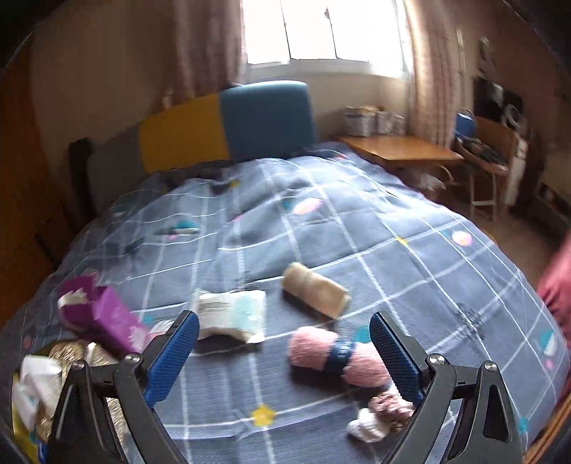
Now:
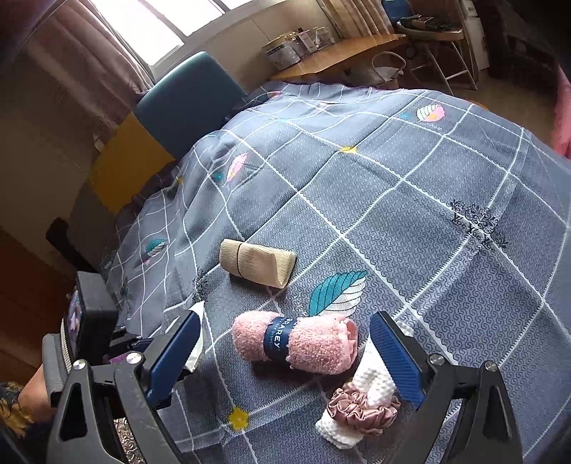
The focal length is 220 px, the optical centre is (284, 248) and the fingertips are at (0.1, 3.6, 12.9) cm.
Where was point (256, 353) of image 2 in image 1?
[316, 360]
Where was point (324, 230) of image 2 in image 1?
[373, 290]
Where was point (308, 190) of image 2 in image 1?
[366, 256]
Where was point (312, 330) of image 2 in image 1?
[371, 351]
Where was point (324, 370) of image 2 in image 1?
[372, 381]
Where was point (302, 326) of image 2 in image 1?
[362, 347]
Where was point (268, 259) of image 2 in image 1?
[338, 294]
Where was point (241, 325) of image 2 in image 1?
[308, 335]
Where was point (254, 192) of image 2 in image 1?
[319, 235]
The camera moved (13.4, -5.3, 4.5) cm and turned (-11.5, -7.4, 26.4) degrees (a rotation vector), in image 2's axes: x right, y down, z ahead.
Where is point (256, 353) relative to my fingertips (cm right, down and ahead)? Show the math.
In image 1: (316, 360)
Lens distortion: too large to triangulate
Depth ≈ 19.1 cm
Right of the camera ≈ -2.6 cm
Down from the camera ≈ 9.9 cm
From the fingertips = (right, down, depth) - fingertips = (-2.6, 9.9, 19.1) - (0.1, 3.6, 12.9) = (-2.7, 6.3, 6.2) cm
Is that point where the fingertips would close? no
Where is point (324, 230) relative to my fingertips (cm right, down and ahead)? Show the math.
In image 1: (373, 290)
Lens distortion: too large to triangulate
Depth ≈ 25.8 cm
Right of the camera ≈ 4.8 cm
Down from the camera ≈ -2.3 cm
From the fingertips = (right, down, depth) - fingertips = (4.8, -2.3, 25.8) - (0.1, 3.6, 12.9) = (4.7, -5.9, 12.9) cm
Is that point where the fingertips would close? no
